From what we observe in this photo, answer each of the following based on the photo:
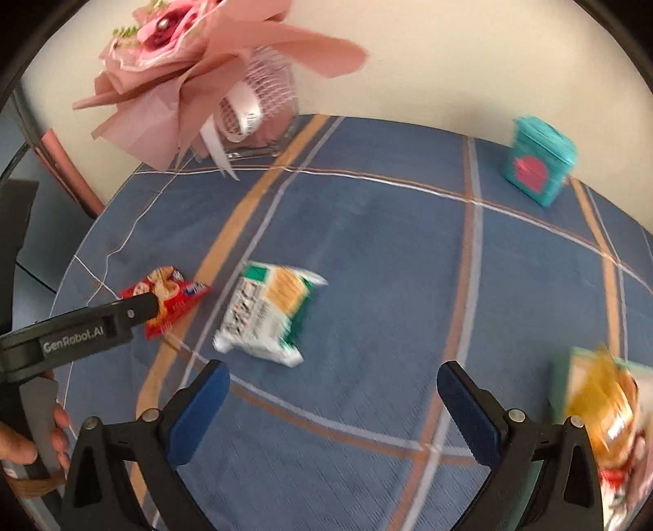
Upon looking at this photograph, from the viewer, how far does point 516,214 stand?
20.9 cm

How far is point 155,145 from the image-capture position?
181 mm

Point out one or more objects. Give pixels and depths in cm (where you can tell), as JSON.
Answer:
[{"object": "green tray", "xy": [571, 368]}, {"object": "pink flower bouquet", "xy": [196, 70]}, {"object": "orange packet", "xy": [604, 404]}, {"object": "red heart", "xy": [532, 174], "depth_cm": 19.8}, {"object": "red packet", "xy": [172, 298], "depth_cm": 17.4}]

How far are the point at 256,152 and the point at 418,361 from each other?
1.068ft

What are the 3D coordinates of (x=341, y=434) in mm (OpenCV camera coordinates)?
(7, 100, 150)

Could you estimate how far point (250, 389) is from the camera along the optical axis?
170 mm

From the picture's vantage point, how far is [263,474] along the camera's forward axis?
0.14 metres

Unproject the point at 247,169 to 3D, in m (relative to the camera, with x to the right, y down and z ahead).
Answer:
(-0.109, -0.156, 0.293)

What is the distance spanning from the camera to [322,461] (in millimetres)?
142

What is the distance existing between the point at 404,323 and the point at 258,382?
0.12 meters

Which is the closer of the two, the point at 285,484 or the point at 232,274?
the point at 285,484

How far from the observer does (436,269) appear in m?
0.19

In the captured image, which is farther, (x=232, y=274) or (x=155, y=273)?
(x=232, y=274)

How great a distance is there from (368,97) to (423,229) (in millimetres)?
252

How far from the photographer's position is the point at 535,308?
16.4 centimetres

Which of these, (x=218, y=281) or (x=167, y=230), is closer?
(x=218, y=281)

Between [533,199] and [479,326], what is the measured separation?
0.653 ft

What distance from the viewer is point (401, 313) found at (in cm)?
18.2
